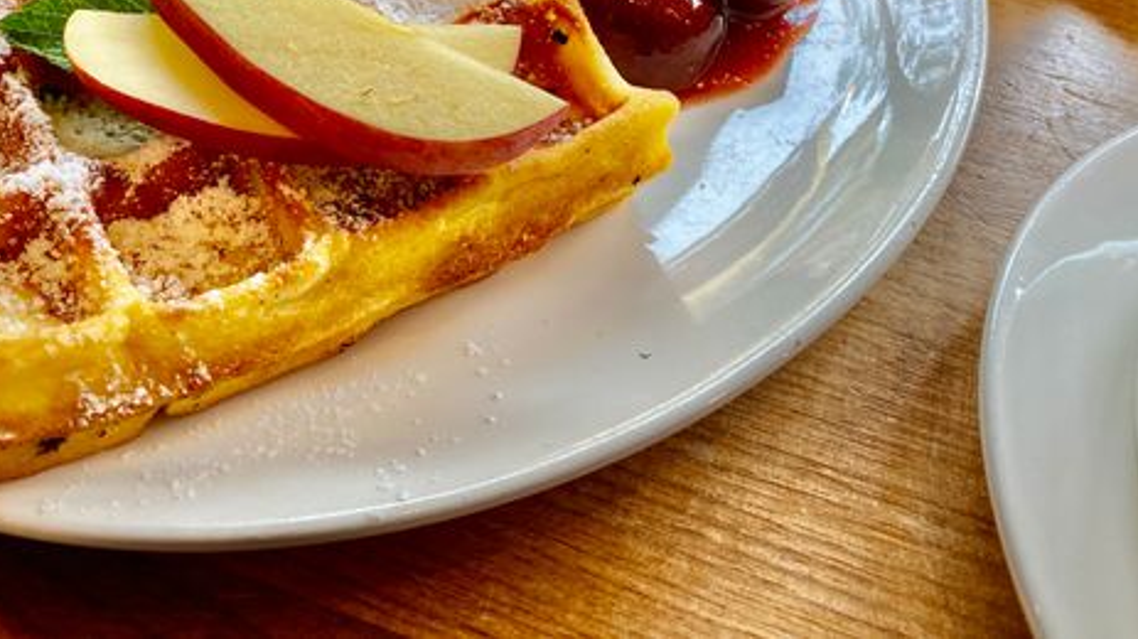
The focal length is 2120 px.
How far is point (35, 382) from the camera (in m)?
0.338
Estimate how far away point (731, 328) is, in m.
0.370
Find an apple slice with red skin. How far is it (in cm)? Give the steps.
Pixel: (200, 94)
Edges: (82, 79), (510, 70)
Apparent span = √((510 − 82)² + (79 − 70)²) = 428 px
Actual span ≈ 7.5 cm
Depth = focal length × actual span / apparent span = 2120 × 7.5 / 428 = 37.1 cm
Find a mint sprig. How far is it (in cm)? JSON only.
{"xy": [65, 3], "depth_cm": 38.9}
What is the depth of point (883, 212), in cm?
38.6
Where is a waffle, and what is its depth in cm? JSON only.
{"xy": [131, 222], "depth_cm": 36.8}
